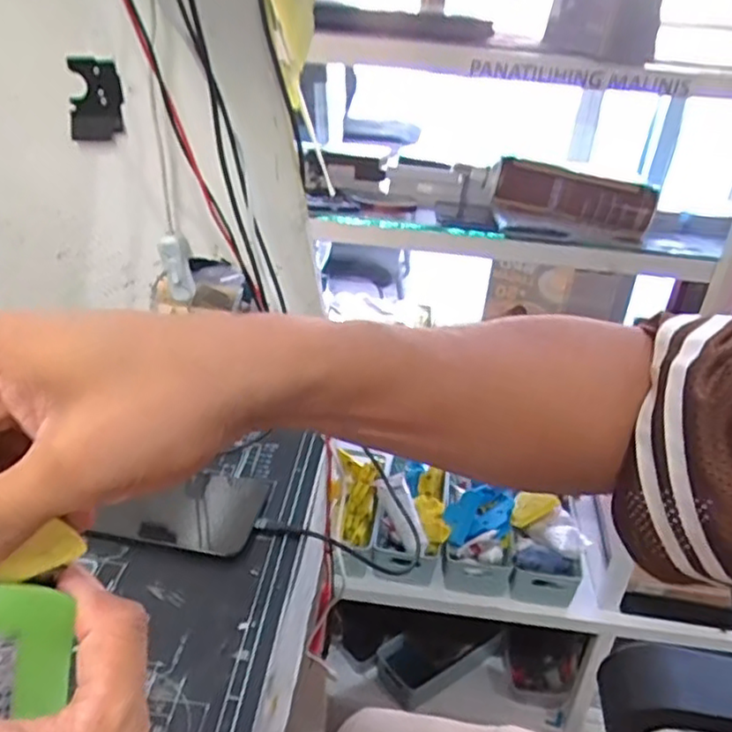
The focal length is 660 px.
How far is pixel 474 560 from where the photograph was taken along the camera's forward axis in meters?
1.005

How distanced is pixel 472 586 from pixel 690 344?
0.793m

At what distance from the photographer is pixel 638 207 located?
0.806 meters

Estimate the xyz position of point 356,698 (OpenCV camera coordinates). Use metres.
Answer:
(-0.016, 0.591, 1.177)

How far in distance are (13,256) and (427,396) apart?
43.0 centimetres

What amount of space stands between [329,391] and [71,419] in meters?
0.094

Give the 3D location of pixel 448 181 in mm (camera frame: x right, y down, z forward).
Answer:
(109, -245, 880)

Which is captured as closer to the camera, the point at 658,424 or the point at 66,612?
the point at 66,612

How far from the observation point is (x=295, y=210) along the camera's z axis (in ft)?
1.710

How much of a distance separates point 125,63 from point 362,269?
1.161 metres

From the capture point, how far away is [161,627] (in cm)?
40.0

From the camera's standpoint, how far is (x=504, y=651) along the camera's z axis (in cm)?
124.0

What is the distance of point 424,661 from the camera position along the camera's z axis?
117.8 cm

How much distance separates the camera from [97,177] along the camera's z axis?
1.691 feet

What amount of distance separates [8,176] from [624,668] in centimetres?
62.2

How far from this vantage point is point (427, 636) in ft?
3.873

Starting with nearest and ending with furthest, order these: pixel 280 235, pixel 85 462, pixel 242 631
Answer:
pixel 85 462
pixel 242 631
pixel 280 235

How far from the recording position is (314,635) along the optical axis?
0.683 meters

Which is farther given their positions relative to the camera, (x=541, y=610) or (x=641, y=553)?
(x=541, y=610)

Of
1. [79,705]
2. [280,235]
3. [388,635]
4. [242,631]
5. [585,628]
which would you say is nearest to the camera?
[79,705]

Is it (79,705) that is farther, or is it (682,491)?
(682,491)

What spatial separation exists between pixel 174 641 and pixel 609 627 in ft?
2.639

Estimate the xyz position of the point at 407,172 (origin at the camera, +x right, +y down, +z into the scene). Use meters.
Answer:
(0.057, -0.262, 0.898)
